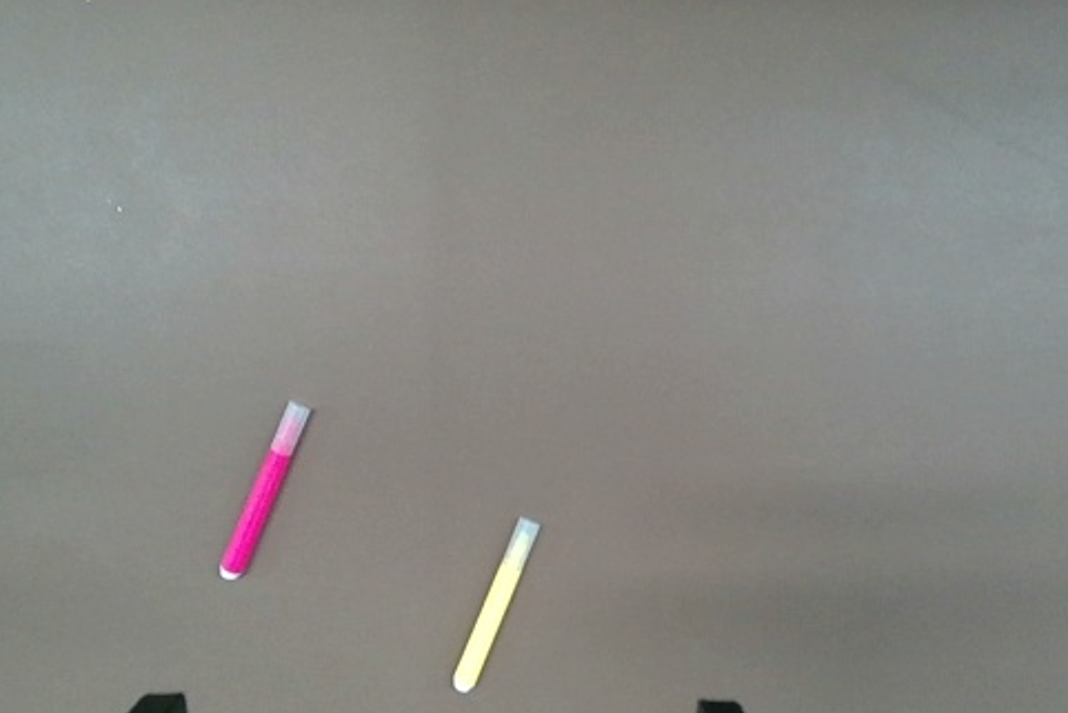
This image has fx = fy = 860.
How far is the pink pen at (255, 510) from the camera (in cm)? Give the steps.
Actual span ~ 13.2 cm
Edges: (228, 578), (299, 406)
Apparent span = sqrt((299 - 228)**2 + (578 - 406)**2) = 186 px
Depth = focal length * actual span / apparent span = 860 * 13.2 / 186 = 61.0 cm
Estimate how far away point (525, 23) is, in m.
0.567
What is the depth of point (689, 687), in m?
0.623
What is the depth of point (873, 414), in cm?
60.2
